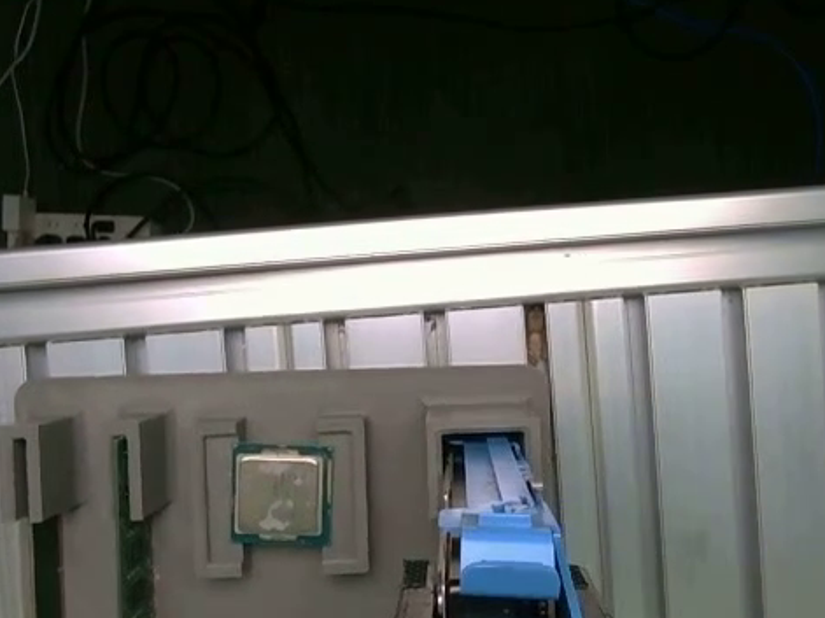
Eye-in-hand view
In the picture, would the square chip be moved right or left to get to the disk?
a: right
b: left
a
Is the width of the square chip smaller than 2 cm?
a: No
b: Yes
a
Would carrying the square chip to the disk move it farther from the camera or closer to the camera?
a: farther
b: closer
b
